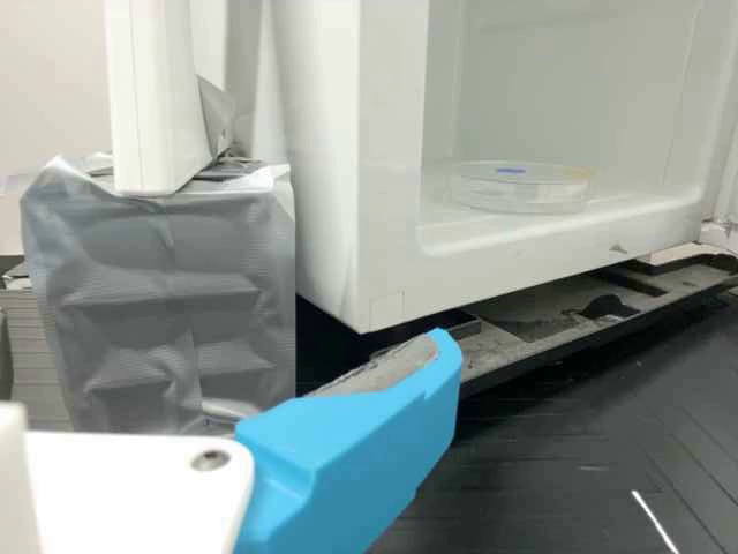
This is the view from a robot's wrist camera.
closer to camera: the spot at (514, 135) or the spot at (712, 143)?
the spot at (712, 143)

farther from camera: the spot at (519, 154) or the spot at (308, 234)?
the spot at (519, 154)

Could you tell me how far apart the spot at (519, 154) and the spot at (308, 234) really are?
about 34.1 centimeters

